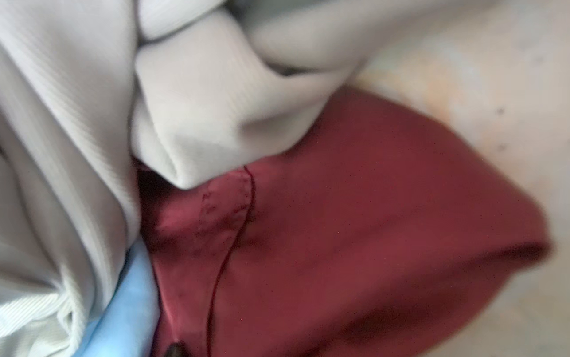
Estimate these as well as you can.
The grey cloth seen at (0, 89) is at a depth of 2.0 inches.
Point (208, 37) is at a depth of 2.4 inches.
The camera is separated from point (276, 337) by 2.6 inches.
